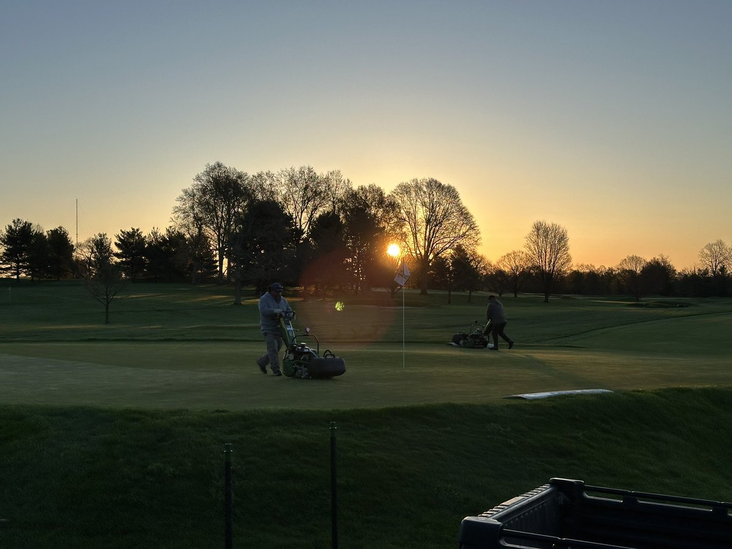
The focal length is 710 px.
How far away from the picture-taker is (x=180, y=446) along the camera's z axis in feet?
32.4

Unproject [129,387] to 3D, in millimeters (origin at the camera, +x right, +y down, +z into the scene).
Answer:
(-4815, 2305, 14422)

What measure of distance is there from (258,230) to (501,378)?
64589mm

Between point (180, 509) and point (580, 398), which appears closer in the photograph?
point (180, 509)

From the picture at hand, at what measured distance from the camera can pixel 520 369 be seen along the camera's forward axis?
1998 centimetres

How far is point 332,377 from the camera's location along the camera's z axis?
16.7m

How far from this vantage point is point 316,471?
9664 millimetres

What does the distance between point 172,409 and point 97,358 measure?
39.1 ft

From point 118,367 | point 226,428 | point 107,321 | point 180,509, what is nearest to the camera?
point 180,509

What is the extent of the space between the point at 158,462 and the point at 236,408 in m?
2.22

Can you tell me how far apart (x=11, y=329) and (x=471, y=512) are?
53.6 m

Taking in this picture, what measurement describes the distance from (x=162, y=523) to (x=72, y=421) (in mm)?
3100

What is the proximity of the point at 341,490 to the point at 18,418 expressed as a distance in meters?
5.26

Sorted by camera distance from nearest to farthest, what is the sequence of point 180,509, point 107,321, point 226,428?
1. point 180,509
2. point 226,428
3. point 107,321

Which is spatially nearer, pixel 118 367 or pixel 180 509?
pixel 180 509

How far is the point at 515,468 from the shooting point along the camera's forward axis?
10.8 meters

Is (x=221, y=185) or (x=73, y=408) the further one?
(x=221, y=185)

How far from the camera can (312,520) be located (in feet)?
28.9

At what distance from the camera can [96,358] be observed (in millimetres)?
21750

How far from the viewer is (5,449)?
32.8 ft

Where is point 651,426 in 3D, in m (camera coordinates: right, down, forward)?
(5.51, 2.94, 13.66)

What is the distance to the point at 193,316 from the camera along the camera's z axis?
234 ft

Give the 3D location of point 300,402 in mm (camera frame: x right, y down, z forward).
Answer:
(-1166, 2284, 12594)
